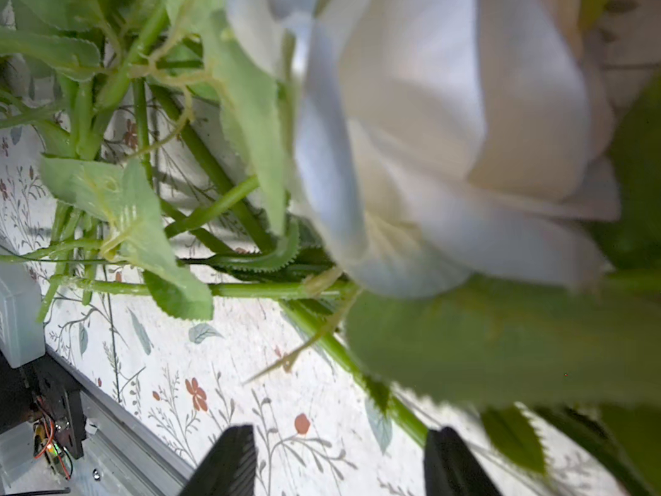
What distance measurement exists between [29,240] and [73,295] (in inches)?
3.25

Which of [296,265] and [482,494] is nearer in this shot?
[482,494]

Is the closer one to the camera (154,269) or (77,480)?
(154,269)

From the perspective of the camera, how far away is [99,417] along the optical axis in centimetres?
35.2

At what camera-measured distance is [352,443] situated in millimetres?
169

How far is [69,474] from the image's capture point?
16.22 inches

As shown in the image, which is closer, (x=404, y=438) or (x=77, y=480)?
(x=404, y=438)

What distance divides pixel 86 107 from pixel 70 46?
31 mm

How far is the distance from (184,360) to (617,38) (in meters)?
0.23

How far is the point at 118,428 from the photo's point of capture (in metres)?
0.33

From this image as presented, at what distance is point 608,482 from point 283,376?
0.387 ft

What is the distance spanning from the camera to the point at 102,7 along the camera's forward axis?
0.14 metres

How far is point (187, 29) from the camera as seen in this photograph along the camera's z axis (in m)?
0.10

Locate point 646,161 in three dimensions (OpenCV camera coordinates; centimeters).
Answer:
(6.4, -1.7, 8.3)

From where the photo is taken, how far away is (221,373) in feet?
0.71

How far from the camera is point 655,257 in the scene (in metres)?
0.09

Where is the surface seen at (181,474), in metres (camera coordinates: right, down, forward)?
(-0.090, 0.128, 0.277)
